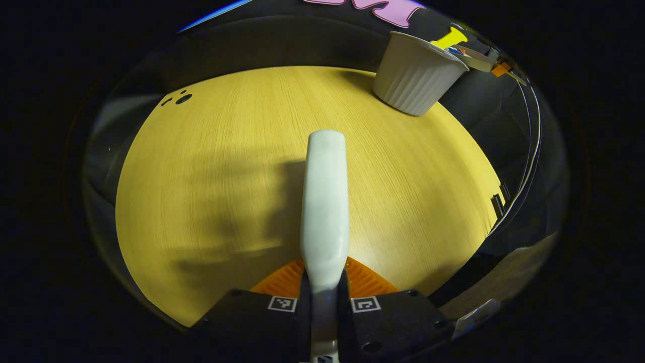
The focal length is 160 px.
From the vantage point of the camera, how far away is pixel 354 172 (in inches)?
8.69

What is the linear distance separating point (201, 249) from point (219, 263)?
0.030 metres

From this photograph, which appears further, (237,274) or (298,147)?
(298,147)

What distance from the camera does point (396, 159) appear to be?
24.7 centimetres

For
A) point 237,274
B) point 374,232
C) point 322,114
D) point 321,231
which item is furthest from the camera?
point 322,114

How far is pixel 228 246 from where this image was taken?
15.0cm

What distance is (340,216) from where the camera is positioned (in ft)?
0.353

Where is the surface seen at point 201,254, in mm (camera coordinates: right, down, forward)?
(-145, 96, 137)

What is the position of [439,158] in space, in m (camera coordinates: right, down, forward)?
(0.253, -0.065, 0.276)

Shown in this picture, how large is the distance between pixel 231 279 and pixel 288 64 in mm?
560

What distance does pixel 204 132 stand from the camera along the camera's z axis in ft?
0.673

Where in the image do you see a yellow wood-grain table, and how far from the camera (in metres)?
(211, 166), 0.185 metres

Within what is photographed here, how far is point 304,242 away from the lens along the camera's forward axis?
4.01 inches

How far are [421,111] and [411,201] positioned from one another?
0.264 meters

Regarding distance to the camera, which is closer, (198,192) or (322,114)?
(198,192)

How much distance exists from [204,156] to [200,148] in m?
0.022

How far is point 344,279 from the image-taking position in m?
0.095

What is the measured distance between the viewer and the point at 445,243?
7.71 inches
